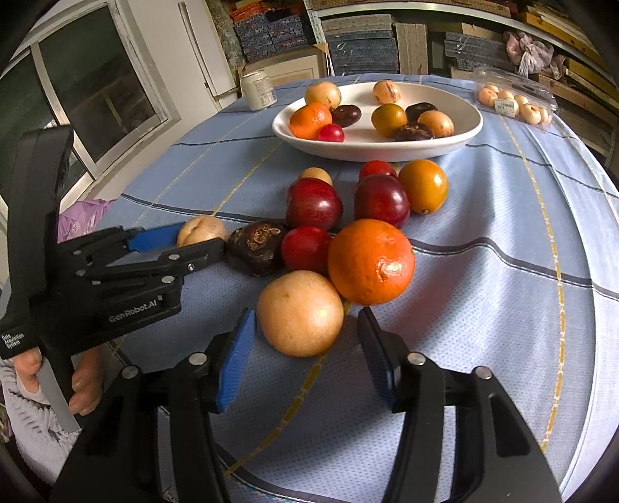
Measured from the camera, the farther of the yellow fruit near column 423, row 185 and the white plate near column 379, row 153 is the white plate.
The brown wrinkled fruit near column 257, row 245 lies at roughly 151 millimetres from the camera.
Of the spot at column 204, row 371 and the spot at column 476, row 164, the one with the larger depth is the spot at column 476, row 164.
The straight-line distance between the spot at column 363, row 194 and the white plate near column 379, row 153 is 56 millimetres.
